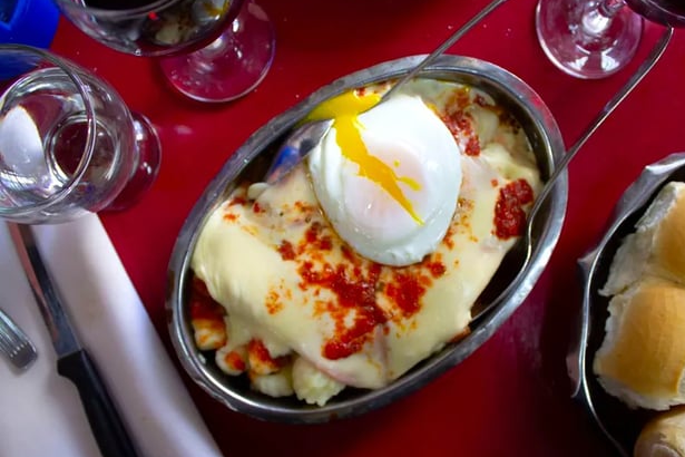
the poached egg @ x=385, y=176 real width	3.0 in
estimated depth of the poached egg @ x=385, y=176	21.4 in
the poached egg @ x=385, y=176 to the metal spoon @ x=587, y=136 dist	4.1 in
the metal spoon @ x=587, y=136 z distance from camera	21.7 in
